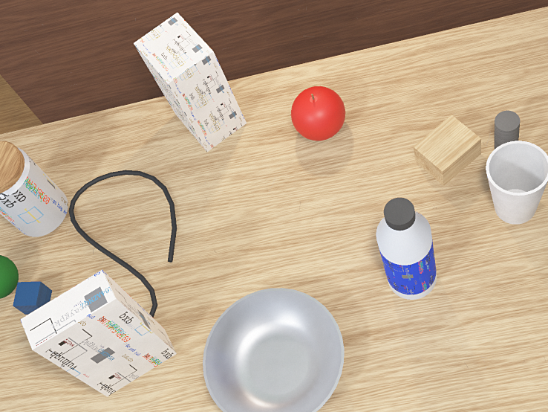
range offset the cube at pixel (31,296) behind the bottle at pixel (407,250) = 18.7 centimetres
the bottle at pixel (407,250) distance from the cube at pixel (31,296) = 47.6 centimetres
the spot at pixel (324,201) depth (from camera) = 99.5 centimetres
